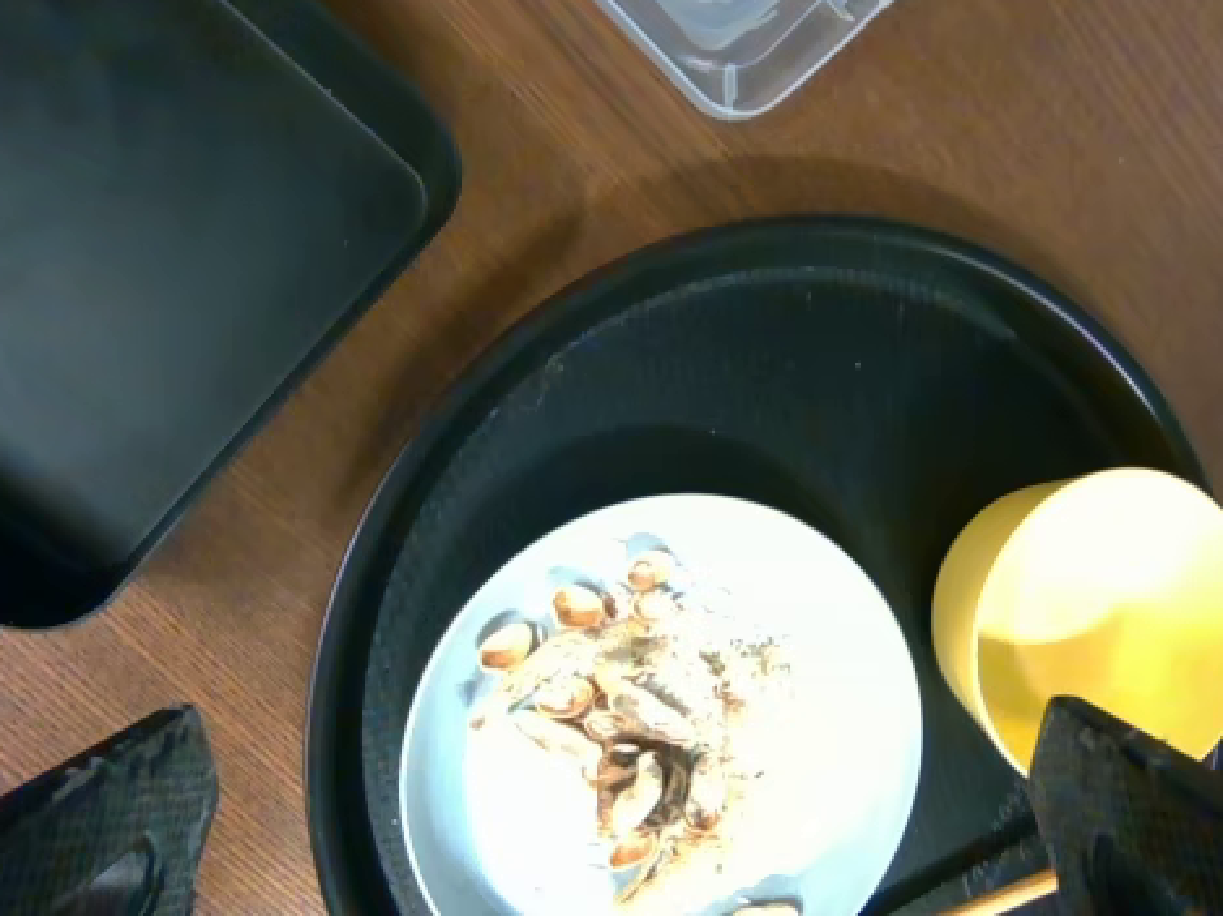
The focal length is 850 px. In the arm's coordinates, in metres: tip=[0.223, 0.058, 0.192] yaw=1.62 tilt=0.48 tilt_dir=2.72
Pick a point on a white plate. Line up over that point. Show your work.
White plate: pixel (499, 854)
Where the gripper would land: (490, 528)
Offset right in the image ≈ 0.003 m
Offset up in the image ≈ -0.115 m
Image right, in the arm's axes = (cos(yaw), sin(yaw)) = (cos(1.62), sin(1.62)) = (-0.049, 0.999)
Image up, in the arm's axes = (-sin(yaw), cos(yaw)) = (-0.999, -0.049)
Move = offset right * image right + offset up * image up = 0.003 * (-0.049, 0.999) + (-0.115) * (-0.999, -0.049) = (0.115, 0.009) m
New position = tip + move = (0.223, 0.058) + (0.115, 0.009) = (0.338, 0.067) m
Length of the move = sqrt(0.115^2 + 0.009^2) = 0.115 m
Lined up before moving (within 0.02 m)? 0.115 >= 0.02, so no
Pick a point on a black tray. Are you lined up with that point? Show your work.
Black tray: pixel (817, 366)
Where the gripper would land: (490, 528)
Offset right in the image ≈ 0.120 m
Offset up in the image ≈ 0.059 m
Image right, in the arm's axes = (cos(yaw), sin(yaw)) = (cos(1.62), sin(1.62)) = (-0.049, 0.999)
Image up, in the arm's axes = (-sin(yaw), cos(yaw)) = (-0.999, -0.049)
Move = offset right * image right + offset up * image up = 0.120 * (-0.049, 0.999) + 0.059 * (-0.999, -0.049) = (-0.065, 0.117) m
New position = tip + move = (0.223, 0.058) + (-0.065, 0.117) = (0.158, 0.175) m
Length of the move = sqrt((-0.065)^2 + 0.117^2) = 0.134 m
Lined up (within 0.02 m)? 0.134 >= 0.02, so no
